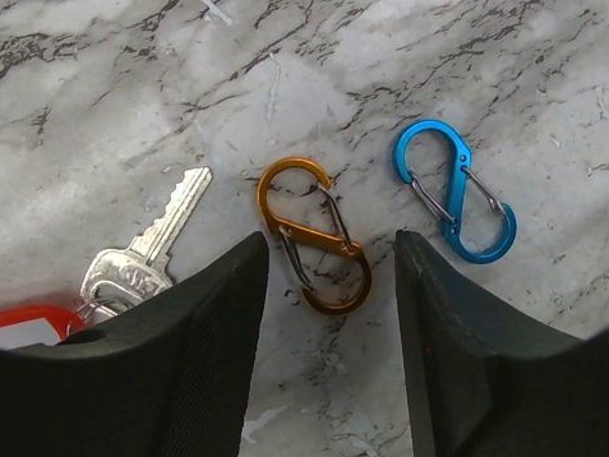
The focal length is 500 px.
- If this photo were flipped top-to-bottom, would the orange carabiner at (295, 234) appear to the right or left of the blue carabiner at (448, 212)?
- Left.
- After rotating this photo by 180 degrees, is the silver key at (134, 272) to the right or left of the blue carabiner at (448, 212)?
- Right.
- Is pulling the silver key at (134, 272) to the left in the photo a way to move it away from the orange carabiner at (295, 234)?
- Yes.
